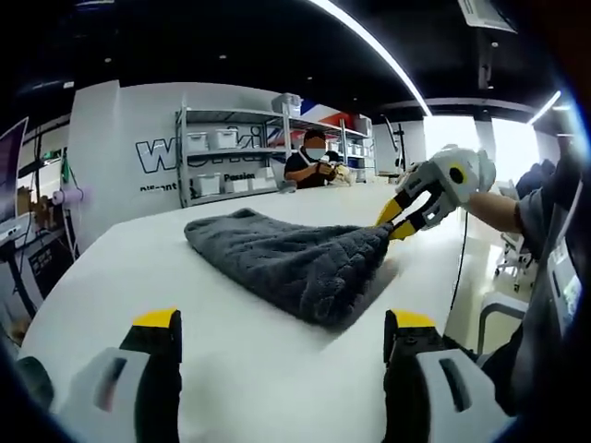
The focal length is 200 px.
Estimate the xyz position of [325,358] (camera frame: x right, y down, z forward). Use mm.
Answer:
(25, 97, 115)

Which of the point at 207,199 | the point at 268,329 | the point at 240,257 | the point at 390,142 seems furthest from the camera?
the point at 390,142

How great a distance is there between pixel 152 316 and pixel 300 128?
4.231m

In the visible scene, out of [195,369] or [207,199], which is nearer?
[195,369]

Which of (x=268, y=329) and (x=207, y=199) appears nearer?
(x=268, y=329)

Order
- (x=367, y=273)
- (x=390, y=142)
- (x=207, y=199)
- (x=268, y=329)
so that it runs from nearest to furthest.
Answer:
(x=268, y=329) → (x=367, y=273) → (x=207, y=199) → (x=390, y=142)

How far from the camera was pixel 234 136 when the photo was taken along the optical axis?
232.7 centimetres

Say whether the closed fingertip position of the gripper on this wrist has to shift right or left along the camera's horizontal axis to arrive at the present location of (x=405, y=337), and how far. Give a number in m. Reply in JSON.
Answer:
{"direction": "right", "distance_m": 0.055}

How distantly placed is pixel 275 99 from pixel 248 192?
6.892 feet

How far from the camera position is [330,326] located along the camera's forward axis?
149 millimetres

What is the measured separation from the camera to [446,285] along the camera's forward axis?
16.6cm

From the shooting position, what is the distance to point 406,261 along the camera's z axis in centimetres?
24.3

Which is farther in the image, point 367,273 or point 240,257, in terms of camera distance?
point 240,257

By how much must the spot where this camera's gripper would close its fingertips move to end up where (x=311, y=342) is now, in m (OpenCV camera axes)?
(0.019, 0.042, 0.008)

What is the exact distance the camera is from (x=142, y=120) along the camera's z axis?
1960 mm

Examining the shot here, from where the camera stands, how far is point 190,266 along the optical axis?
28.1cm

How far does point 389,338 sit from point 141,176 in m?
3.123

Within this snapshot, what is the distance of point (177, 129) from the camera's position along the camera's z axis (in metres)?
2.415

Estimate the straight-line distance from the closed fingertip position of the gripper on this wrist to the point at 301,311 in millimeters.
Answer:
48

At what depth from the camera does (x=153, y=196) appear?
2.334 m

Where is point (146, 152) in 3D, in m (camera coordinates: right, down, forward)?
(-2.121, -1.056, 2.141)

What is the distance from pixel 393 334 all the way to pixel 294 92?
15.752 ft

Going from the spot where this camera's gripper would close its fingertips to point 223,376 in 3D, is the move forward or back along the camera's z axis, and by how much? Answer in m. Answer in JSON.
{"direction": "back", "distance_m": 0.025}

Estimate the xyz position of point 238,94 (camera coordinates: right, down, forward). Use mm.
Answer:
(-986, -2459, 3001)

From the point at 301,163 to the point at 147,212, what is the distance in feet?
7.471

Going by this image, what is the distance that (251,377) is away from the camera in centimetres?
10.0

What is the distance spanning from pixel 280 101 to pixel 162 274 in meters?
3.802
